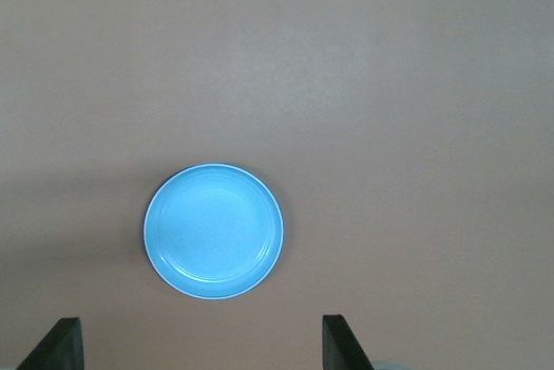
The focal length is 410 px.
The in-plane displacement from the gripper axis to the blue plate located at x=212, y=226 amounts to 11 millimetres left and 69 millimetres down.
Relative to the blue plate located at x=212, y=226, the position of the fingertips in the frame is lower.
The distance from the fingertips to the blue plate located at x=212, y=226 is 435 millimetres.
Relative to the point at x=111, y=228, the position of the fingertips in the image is lower.
